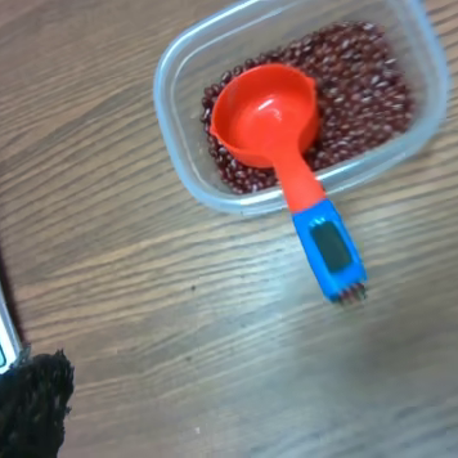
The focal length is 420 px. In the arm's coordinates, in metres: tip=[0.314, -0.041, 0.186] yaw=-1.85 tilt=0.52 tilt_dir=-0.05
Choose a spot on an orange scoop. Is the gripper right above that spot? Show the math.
Orange scoop: at (265, 112)
Where the gripper would land: (317, 296)
Offset right in the image: about -0.032 m
Offset up in the image: about 0.122 m
Image right, in the arm's axes = (cos(yaw), sin(yaw)) = (cos(-1.85), sin(-1.85)) = (-0.276, -0.961)
Image up, in the arm's axes = (-sin(yaw), cos(yaw)) = (0.961, -0.276)
Move = offset right * image right + offset up * image up = -0.032 * (-0.276, -0.961) + 0.122 * (0.961, -0.276) = (0.126, -0.003) m
Goal = tip + move = (0.314, -0.041) + (0.126, -0.003) = (0.440, -0.044) m
Length of the move = sqrt(0.126^2 + (-0.003)^2) = 0.126 m
Lined up (within 0.02 m)? 0.126 >= 0.02, so no
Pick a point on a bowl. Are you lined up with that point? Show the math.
Bowl: at (269, 19)
Where the gripper would land: (317, 296)
Offset right in the image: about -0.025 m
Offset up in the image: about 0.170 m
Image right, in the arm's axes = (cos(yaw), sin(yaw)) = (cos(-1.85), sin(-1.85)) = (-0.276, -0.961)
Image up, in the arm's axes = (-sin(yaw), cos(yaw)) = (0.961, -0.276)
Move = offset right * image right + offset up * image up = -0.025 * (-0.276, -0.961) + 0.170 * (0.961, -0.276) = (0.170, -0.023) m
Goal = tip + move = (0.314, -0.041) + (0.170, -0.023) = (0.484, -0.064) m
Length of the move = sqrt(0.170^2 + (-0.023)^2) = 0.172 m
Lined up (within 0.02 m)? 0.172 >= 0.02, so no
